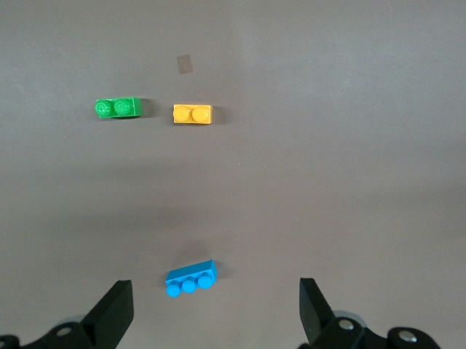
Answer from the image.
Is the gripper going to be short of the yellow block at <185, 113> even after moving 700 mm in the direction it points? No
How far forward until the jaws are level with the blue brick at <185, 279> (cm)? 37.1 cm
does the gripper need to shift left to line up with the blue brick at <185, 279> Yes
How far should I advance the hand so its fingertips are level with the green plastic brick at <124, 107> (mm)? 306 mm
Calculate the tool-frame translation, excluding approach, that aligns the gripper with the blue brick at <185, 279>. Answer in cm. Left 8.8 cm / down 17.0 cm
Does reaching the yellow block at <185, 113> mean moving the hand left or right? Left
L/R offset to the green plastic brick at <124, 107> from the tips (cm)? Left 17.0 cm
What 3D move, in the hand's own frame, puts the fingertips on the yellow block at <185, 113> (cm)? Left 7.3 cm / up 14.2 cm / forward 31.7 cm
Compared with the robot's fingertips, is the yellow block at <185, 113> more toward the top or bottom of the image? Top
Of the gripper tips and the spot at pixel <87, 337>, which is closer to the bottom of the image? The spot at pixel <87, 337>
